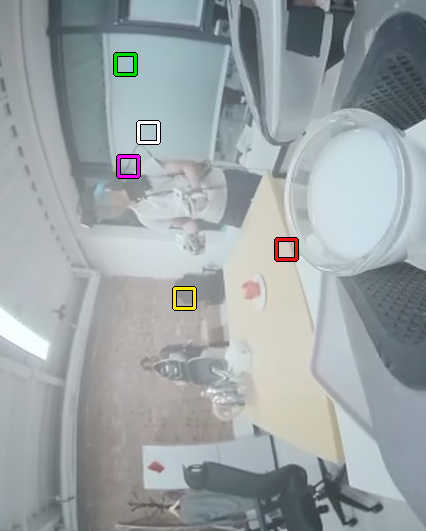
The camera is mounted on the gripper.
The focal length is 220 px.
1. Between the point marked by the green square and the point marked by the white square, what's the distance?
The distance from the point marked by the green square to the point marked by the white square is 0.78 metres.
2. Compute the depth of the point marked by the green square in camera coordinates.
In camera coordinates, the point marked by the green square has a depth of 1.45 metres.
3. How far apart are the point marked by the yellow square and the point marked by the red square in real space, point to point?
Measured in 3D, the distance from the point marked by the yellow square to the point marked by the red square is 3.28 metres.
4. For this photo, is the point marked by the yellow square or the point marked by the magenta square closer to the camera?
In the depth comparison of the point marked by the yellow square and the point marked by the magenta square, the closer one is the point marked by the magenta square.
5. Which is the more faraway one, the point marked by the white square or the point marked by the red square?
Given the point marked by the white square and the point marked by the red square, the farther one from the lens is the point marked by the white square.
